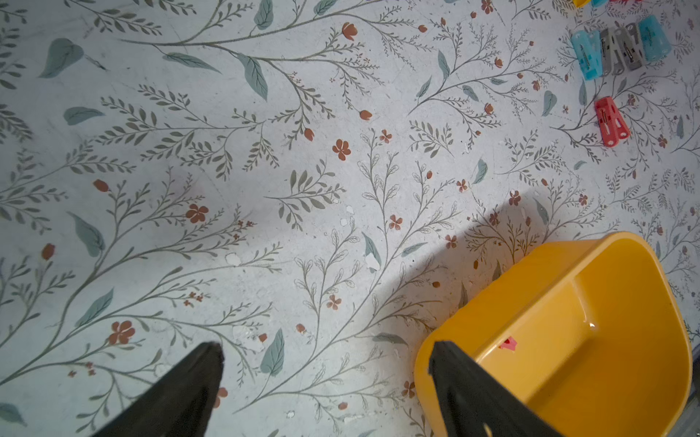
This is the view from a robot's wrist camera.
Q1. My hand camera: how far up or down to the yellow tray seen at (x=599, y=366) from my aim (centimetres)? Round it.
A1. To line the gripper up with the yellow tray seen at (x=599, y=366) in its own frame, it must move 17 cm down.

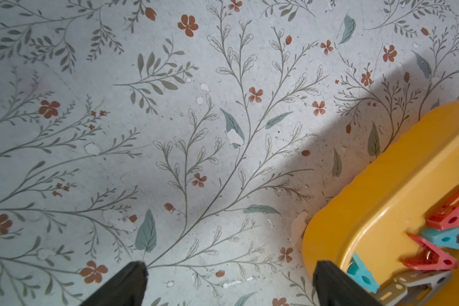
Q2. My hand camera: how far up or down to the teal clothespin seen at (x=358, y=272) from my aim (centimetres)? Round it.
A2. To line the gripper up with the teal clothespin seen at (x=358, y=272) in its own frame, it must move 7 cm down.

